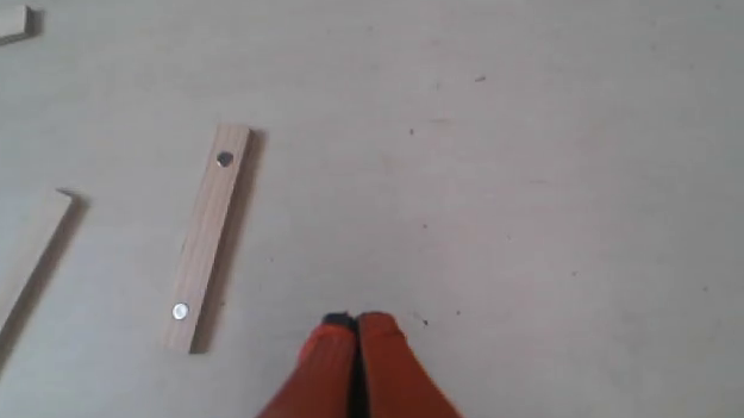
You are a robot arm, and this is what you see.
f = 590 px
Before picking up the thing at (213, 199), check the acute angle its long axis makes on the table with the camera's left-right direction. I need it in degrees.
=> 78°
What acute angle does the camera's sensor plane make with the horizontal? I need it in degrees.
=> 18°
